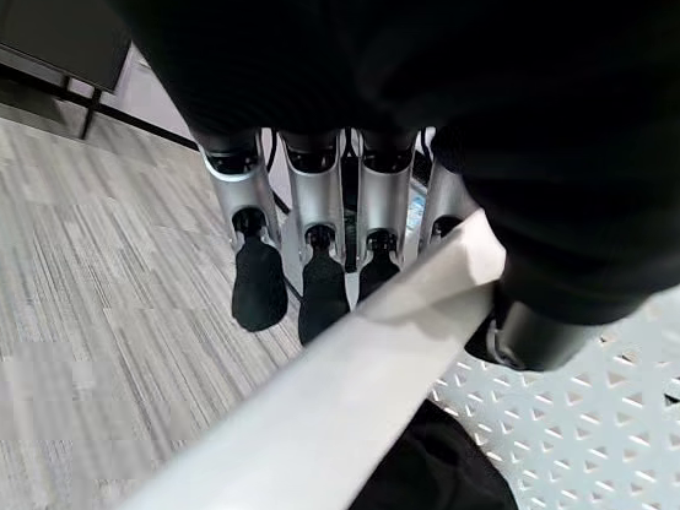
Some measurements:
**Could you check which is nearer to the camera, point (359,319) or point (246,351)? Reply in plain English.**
Point (359,319).

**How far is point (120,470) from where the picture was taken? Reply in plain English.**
I'd say 698mm.

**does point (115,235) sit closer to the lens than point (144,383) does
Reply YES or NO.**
NO

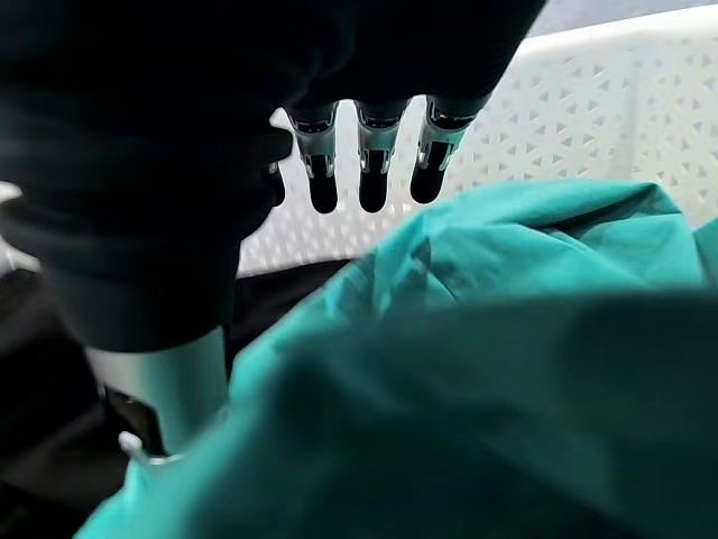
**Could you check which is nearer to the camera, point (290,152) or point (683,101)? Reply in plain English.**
Point (290,152).

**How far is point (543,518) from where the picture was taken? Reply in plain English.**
I'd say 90mm.

